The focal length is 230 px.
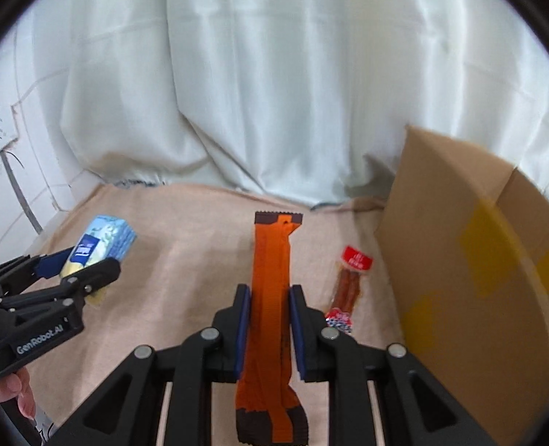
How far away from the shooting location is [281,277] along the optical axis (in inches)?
4.70

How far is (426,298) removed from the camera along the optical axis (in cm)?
15.9

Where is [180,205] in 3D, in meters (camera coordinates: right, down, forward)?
(-0.160, -0.030, 0.356)

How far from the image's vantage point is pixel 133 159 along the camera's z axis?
1.132 ft

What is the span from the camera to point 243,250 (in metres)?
0.28

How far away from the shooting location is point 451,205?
0.13 metres

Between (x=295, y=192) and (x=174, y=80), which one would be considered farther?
(x=295, y=192)

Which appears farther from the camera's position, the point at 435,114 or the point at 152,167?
the point at 152,167

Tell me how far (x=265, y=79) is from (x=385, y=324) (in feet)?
1.12

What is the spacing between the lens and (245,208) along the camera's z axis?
0.35m

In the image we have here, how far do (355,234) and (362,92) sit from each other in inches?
8.08

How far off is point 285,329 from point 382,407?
0.200 feet

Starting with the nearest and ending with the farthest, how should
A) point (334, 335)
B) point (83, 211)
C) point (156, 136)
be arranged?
point (334, 335) → point (156, 136) → point (83, 211)

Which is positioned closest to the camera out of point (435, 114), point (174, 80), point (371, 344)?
point (371, 344)

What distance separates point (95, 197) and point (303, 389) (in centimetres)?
52.5

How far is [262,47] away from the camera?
0.771 ft

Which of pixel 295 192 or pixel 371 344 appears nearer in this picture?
pixel 371 344

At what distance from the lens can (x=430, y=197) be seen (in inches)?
6.44

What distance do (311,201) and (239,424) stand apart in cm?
32.1

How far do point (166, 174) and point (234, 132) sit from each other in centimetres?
18.7

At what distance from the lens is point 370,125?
278 millimetres

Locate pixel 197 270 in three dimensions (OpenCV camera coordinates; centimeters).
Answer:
(-9.3, 5.7, 25.7)

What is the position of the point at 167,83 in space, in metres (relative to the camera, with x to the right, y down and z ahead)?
(-0.152, -0.206, 0.253)
